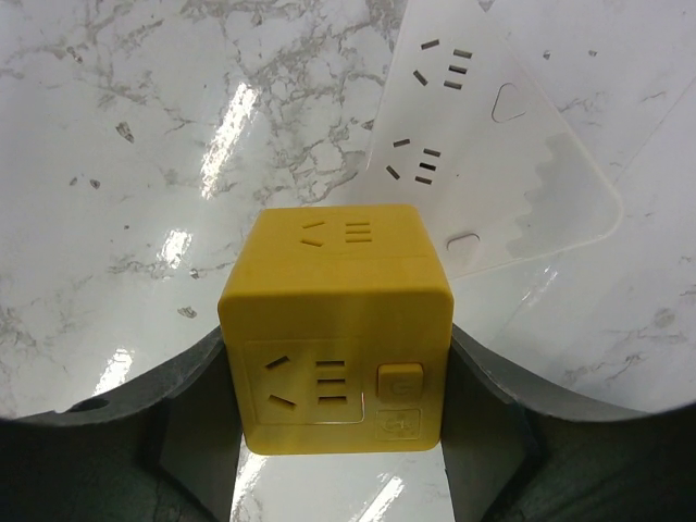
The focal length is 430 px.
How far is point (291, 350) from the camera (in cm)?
11.0
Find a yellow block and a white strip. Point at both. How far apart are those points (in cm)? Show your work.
Yellow block: at (336, 326), depth ≈ 10.7 cm
White strip: at (500, 140), depth ≈ 18.6 cm
Difference across the image ≈ 9.9 cm
Depth difference = 18.6 − 10.7 = 7.9 cm
Distance = √(difference across the image² + depth difference²) = √(9.9² + 7.9²) = 12.7 cm
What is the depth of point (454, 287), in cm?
24.7
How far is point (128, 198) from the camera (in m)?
0.229
